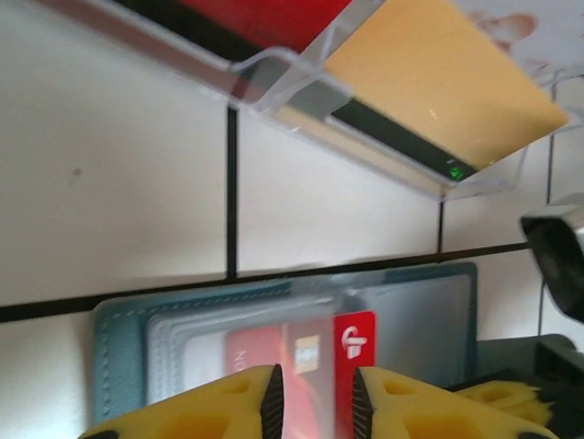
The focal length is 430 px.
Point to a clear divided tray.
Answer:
[281,73]

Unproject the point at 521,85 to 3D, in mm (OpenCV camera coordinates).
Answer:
(68, -39, 125)

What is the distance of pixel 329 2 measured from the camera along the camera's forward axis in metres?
0.098

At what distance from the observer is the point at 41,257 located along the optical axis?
0.332ft

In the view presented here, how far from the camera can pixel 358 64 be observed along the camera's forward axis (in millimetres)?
114

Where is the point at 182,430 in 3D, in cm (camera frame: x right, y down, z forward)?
(-1.8, 3.5, 7.1)

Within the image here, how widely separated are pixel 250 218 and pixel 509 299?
6.39 inches

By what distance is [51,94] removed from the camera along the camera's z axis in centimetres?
10.1

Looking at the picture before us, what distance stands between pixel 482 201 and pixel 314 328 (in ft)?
0.386

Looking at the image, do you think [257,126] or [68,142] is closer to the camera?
[68,142]

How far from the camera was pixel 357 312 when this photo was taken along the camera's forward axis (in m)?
0.141

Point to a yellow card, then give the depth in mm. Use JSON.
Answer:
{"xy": [434, 73], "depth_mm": 119}

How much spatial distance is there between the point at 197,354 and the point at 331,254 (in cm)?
5.9

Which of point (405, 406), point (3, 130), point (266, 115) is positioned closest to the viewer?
point (405, 406)

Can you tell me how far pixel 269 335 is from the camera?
0.123 meters

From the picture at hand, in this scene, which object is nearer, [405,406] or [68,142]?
[405,406]

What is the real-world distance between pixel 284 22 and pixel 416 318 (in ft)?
0.371

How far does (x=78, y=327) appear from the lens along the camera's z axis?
10.6 cm

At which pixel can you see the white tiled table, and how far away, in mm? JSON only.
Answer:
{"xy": [95, 183], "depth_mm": 107}

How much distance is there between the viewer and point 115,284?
11.1 cm
